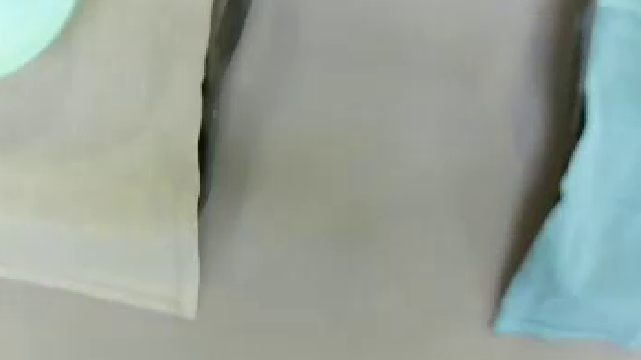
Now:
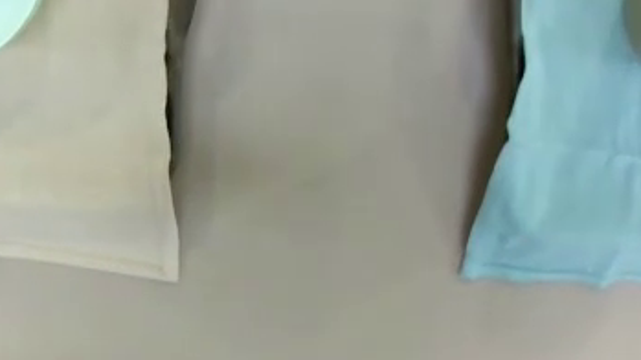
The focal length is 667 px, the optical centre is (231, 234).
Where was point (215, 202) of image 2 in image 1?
[243, 241]
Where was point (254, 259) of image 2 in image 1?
[279, 302]
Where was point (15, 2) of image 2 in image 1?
[41, 14]
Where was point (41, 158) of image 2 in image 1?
[58, 183]
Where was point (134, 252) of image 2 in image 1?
[152, 285]
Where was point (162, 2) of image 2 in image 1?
[204, 25]
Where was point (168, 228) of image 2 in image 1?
[190, 264]
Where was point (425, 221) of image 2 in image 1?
[461, 274]
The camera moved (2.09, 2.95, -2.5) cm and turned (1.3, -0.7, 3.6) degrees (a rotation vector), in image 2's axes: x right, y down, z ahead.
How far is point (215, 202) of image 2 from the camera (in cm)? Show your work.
In image 1: (243, 241)
Lens distortion: small
Corrected for the turn = (243, 241) rotated by (-1.3, 0.7, -3.6) degrees = (252, 255)
Disparity in y = 255 - 202 = 53 px
Pixels from centre = 255 - 234 = 21 px
Depth = (focal length × move down - pixels from centre × move ahead) / disparity = (667 × 2.95 - 21 × (-2.5)) / 53 = (1967.65 - (-52.5)) / 53 = 2020.15 / 53 = 38.1 cm
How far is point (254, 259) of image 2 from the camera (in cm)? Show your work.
In image 1: (279, 302)
Lens distortion: small
Corrected for the turn = (279, 302) rotated by (-1.3, 0.7, -3.6) degrees = (292, 314)
Disparity in y = 314 - 259 = 55 px
Pixels from centre = 314 - 234 = 80 px
Depth = (focal length × move down - pixels from centre × move ahead) / disparity = (667 × 2.95 - 80 × (-2.5)) / 55 = (1967.65 - (-200)) / 55 = 2167.65 / 55 = 39.4 cm
